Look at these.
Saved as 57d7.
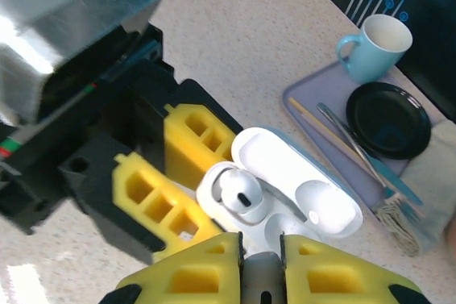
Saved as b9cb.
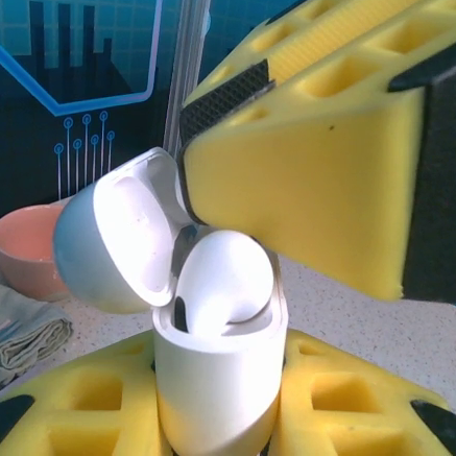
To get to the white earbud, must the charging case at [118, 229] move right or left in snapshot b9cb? right
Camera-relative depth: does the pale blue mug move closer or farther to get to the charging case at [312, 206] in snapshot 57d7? closer
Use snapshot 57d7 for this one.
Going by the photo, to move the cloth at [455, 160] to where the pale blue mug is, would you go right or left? left
